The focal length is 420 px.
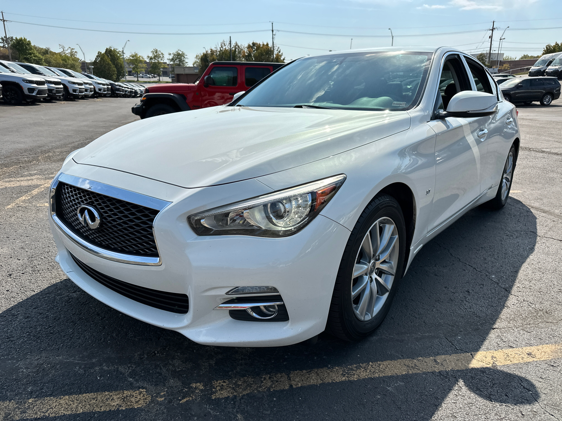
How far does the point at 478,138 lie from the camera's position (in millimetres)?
3418

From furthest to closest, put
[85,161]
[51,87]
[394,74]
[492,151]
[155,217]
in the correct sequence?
[51,87], [492,151], [394,74], [85,161], [155,217]

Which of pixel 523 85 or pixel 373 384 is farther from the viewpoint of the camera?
pixel 523 85

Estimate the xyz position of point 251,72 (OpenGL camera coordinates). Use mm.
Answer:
(-760, 3571, -10758)

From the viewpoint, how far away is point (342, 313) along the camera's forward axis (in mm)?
2043

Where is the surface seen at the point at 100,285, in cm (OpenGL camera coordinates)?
(-96, -40, -222)

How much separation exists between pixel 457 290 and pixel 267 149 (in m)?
1.87

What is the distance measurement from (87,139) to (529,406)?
9844 mm

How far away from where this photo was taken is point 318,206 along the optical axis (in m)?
1.84

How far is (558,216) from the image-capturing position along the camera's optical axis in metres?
4.66

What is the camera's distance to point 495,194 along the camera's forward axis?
4.33 m

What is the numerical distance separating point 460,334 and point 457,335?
0.09 feet

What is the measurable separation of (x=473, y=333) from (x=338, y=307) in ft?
3.45

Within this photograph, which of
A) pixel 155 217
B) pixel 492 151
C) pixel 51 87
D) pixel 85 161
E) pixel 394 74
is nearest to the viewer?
pixel 155 217

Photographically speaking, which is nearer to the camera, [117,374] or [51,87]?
[117,374]

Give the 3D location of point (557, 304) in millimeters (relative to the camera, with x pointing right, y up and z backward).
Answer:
(1897, -647, -2848)

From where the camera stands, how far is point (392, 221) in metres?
2.37

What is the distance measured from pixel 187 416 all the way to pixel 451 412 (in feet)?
3.90

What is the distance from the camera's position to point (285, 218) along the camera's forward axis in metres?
1.79

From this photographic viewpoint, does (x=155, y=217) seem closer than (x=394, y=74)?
Yes

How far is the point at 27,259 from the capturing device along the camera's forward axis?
3275mm

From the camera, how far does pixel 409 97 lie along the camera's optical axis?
290 centimetres

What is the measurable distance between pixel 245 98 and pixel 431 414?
2.86 meters
